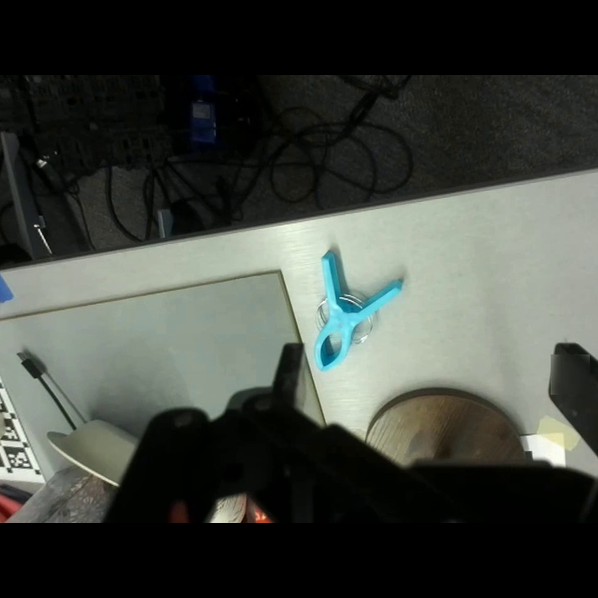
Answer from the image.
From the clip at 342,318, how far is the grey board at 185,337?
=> 18.7 cm
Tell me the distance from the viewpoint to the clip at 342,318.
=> 44.7 cm
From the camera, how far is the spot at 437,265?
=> 42.1 cm
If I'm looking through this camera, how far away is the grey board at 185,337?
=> 52.5 cm
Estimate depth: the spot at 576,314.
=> 40.1 cm
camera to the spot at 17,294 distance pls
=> 57.1 cm
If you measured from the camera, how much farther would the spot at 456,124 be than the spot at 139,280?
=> 51.6 cm
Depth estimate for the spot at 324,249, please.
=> 44.6 cm
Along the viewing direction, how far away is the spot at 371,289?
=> 44.9 cm
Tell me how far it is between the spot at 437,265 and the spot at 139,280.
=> 31.7 cm
